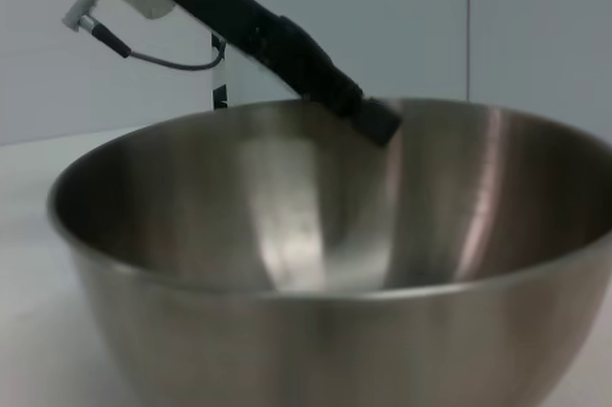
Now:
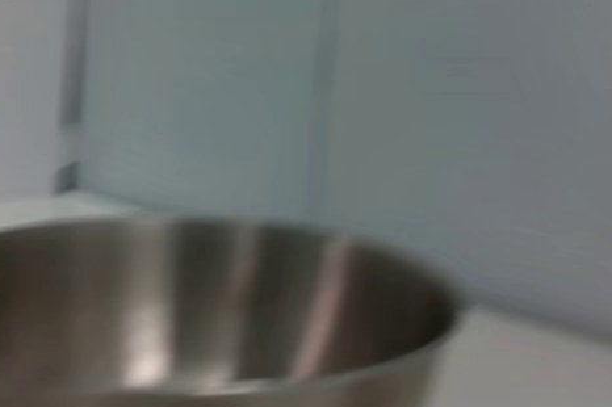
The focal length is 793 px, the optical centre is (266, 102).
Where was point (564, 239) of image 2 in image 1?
out of view
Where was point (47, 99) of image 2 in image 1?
hidden
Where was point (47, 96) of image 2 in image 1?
hidden
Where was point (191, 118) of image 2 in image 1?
[356, 25]
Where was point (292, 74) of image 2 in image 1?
out of view
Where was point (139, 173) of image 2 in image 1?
hidden
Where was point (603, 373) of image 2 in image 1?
out of view
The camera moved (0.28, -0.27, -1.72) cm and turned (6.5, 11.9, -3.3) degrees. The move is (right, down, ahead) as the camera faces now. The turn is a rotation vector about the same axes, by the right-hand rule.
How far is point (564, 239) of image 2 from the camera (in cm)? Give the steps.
Same point in image 1: out of view, so can't triangulate
Depth by eye ≈ 57.3 cm
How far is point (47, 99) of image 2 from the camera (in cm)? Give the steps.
Same point in image 1: hidden, so can't triangulate
Depth by eye ≈ 100.1 cm
